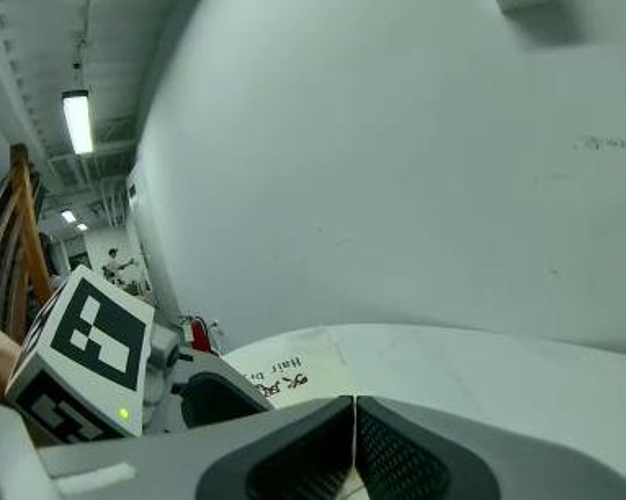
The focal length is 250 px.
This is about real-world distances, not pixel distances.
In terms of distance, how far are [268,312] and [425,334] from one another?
0.685 metres

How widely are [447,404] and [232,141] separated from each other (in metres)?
0.973

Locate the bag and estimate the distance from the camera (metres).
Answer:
(288,361), 0.348 metres

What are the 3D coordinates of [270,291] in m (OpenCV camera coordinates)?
(-0.161, 0.153, 0.917)

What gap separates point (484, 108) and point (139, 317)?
474 mm

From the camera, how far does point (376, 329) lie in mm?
494

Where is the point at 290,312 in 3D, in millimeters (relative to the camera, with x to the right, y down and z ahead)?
(-84, 220, 853)

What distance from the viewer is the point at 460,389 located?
26.6 cm

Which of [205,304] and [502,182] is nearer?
[502,182]

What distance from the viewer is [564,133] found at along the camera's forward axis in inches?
8.56

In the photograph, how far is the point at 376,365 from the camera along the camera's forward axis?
14.79 inches

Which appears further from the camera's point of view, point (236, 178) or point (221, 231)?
point (221, 231)

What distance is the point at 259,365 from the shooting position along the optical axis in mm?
344

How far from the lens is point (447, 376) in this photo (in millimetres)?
299

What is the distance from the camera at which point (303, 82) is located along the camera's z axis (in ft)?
1.835

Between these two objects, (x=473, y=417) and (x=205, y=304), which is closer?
(x=473, y=417)

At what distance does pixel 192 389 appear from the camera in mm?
169

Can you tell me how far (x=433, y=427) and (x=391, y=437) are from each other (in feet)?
0.051
